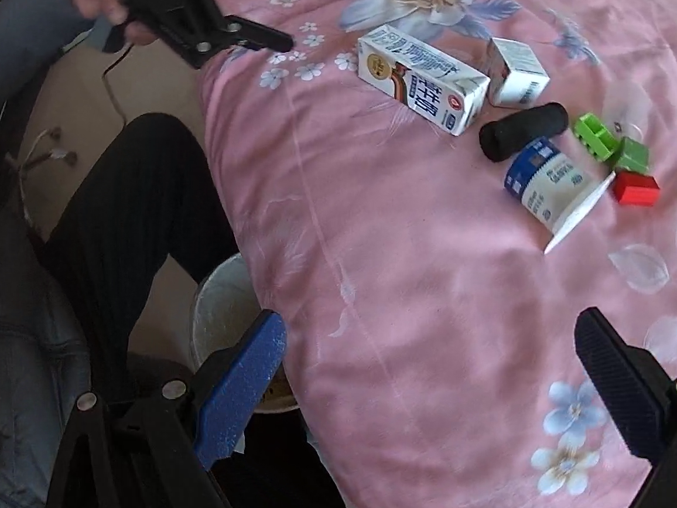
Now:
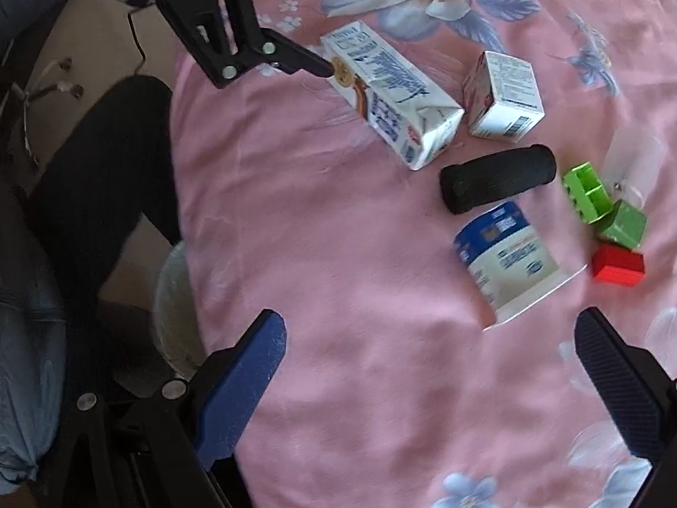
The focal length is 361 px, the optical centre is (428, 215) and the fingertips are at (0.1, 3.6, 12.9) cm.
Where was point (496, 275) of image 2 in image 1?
[549, 190]
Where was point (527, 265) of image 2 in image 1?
[571, 178]
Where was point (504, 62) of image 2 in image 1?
[508, 44]
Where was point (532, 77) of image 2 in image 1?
[532, 53]
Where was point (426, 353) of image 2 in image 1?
[503, 276]
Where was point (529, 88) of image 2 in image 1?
[532, 61]
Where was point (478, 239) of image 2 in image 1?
[527, 167]
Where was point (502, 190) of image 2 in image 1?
[532, 135]
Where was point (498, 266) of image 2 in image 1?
[549, 181]
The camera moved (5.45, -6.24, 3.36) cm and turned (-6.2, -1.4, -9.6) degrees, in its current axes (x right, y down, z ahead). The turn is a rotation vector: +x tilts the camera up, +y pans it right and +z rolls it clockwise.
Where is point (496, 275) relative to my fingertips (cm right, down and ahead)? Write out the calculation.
Match in image 1: (549, 190)
Lens distortion: small
Without the rotation = (549, 190) rotated by (6.2, 1.4, 9.6) degrees = (566, 172)
Parallax in y = 172 - 275 = -103 px
Pixels from centre = 172 - 215 = -43 px
Depth = (focal length · move down - pixels from centre · move ahead) / parallax = (361 · (-6.24) - (-43) · 3.36) / (-103) = (-2252.64 - (-144.48)) / (-103) = -2108.16 / (-103) = 20.5 cm
Right of the camera ≈ 4.0 cm
Down from the camera ≈ 3.5 cm
From the fingertips = (right, down, depth) - fingertips = (4.0, 3.5, 20.5) - (0.1, 3.6, 12.9) = (3.9, -0.1, 7.6) cm
Between the fingers? no
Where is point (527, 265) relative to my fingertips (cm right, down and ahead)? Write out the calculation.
Match in image 1: (571, 178)
Lens distortion: small
Without the rotation = (571, 178) rotated by (6.2, 1.4, 9.6) degrees = (591, 163)
Parallax in y = 163 - 265 = -102 px
Pixels from centre = 163 - 215 = -52 px
Depth = (focal length · move down - pixels from centre · move ahead) / parallax = (361 · (-6.24) - (-52) · 3.36) / (-102) = (-2252.64 - (-174.72)) / (-102) = -2077.92 / (-102) = 20.4 cm
Right of the camera ≈ 5.8 cm
Down from the camera ≈ 2.9 cm
From the fingertips = (right, down, depth) - fingertips = (5.8, 2.9, 20.4) - (0.1, 3.6, 12.9) = (5.7, -0.7, 7.5) cm
Between the fingers? no
